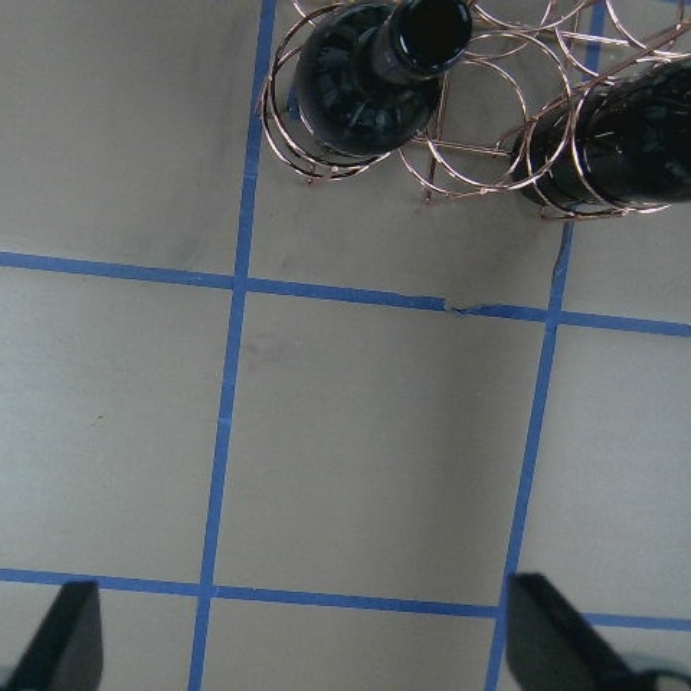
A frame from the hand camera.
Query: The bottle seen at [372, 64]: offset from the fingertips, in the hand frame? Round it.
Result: right by 1 inch, then up by 6 inches, then forward by 5 inches
